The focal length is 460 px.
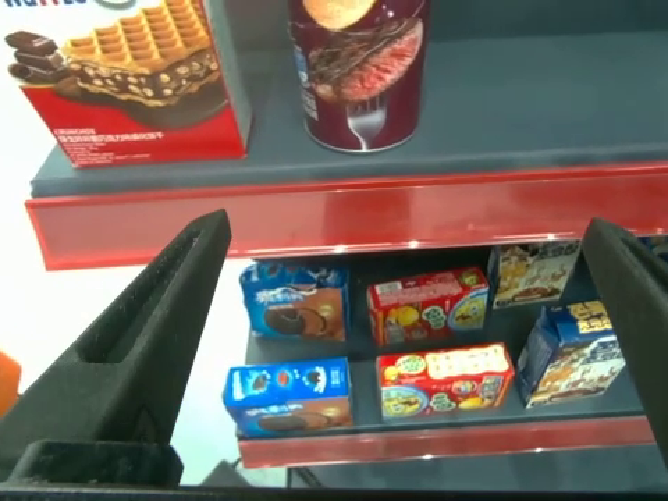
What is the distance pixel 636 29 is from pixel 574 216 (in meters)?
0.17

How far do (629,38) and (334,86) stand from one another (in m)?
0.23

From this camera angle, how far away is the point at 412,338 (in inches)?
22.16

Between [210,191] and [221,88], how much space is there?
0.166 feet

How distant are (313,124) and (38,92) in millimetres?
126

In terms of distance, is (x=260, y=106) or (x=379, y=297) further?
(x=379, y=297)

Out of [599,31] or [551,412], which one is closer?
[599,31]

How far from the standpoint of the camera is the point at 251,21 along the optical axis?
31.6 centimetres

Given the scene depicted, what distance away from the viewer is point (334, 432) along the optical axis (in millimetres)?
503

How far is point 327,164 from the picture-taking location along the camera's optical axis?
23.4 cm

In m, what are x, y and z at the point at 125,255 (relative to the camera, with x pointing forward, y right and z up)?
(0.253, -0.111, -0.003)

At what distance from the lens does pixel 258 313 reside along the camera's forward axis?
569mm

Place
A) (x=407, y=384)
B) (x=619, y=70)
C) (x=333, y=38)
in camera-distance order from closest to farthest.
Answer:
1. (x=333, y=38)
2. (x=619, y=70)
3. (x=407, y=384)

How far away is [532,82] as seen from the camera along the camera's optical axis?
26.9 centimetres

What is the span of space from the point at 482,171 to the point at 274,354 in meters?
0.42

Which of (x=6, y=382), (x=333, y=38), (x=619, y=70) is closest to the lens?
(x=333, y=38)

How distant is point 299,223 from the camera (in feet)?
0.78

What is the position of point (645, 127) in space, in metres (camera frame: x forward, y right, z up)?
(0.233, 0.168, 0.067)

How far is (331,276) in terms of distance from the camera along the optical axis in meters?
0.54

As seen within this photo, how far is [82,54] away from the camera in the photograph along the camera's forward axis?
20.2 centimetres

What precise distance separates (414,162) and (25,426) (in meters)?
0.20

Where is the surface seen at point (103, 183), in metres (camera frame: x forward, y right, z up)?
(0.242, -0.117, 0.034)
